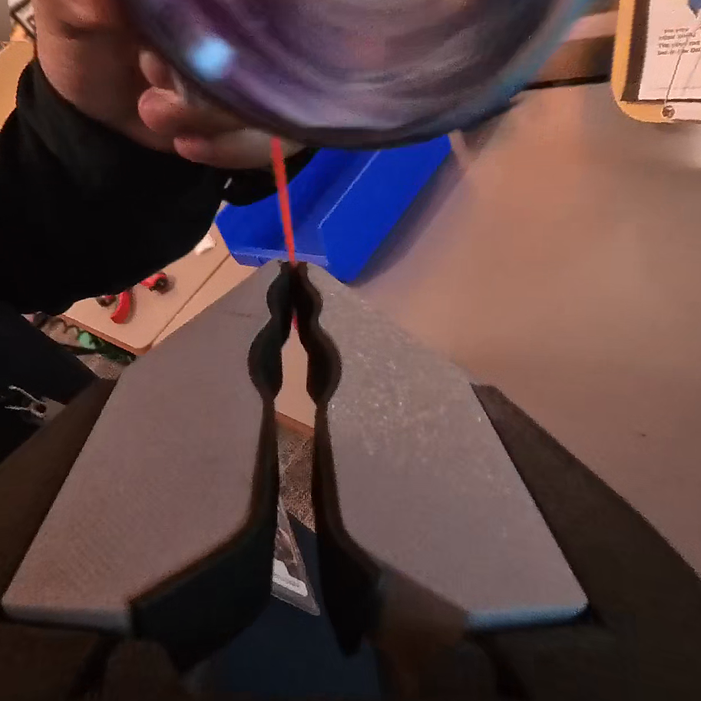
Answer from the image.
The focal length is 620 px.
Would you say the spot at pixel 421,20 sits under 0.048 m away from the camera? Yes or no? no
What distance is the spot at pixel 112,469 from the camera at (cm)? 7.8 cm
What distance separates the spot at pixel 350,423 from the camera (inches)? 3.5 in
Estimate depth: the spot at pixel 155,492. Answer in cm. 7.6 cm
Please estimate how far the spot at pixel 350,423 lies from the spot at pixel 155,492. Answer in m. 0.028 m
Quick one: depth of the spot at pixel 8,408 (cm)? 22.5 cm
